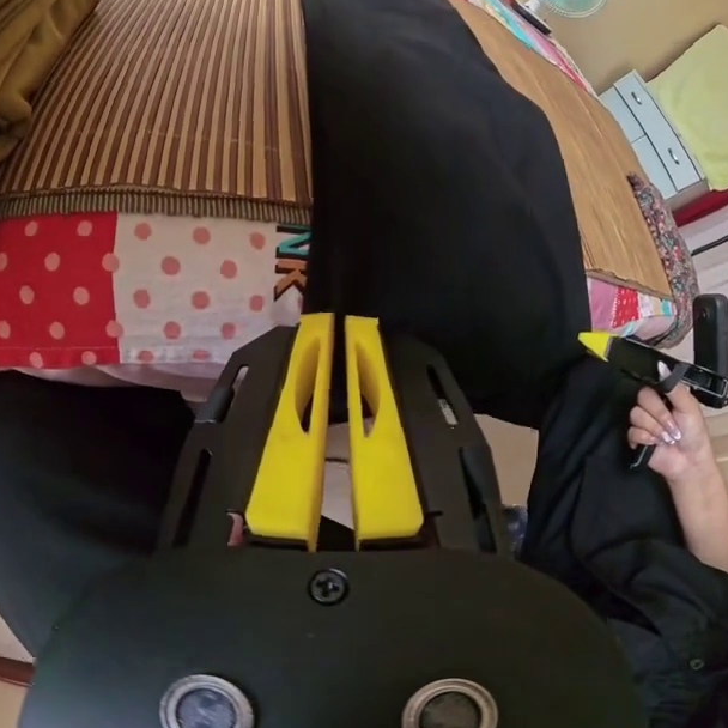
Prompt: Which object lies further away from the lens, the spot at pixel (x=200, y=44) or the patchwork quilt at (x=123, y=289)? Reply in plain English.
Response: Ranking the spot at pixel (x=200, y=44) and the patchwork quilt at (x=123, y=289) by depth, the farther comes out as the spot at pixel (x=200, y=44).

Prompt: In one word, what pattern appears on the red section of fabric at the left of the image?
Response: Dots

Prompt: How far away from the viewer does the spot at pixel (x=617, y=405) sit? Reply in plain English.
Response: The distance between the lens and the spot at pixel (x=617, y=405) is 44.7 cm.

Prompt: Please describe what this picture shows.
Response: A black gripper with yellow fingertips is positioned before a bed covered with a mat and a colourful quilt, with black fabric lying across it and a person's hand holding a similar device on the right.

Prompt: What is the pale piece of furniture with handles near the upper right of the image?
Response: It is a set of drawers.

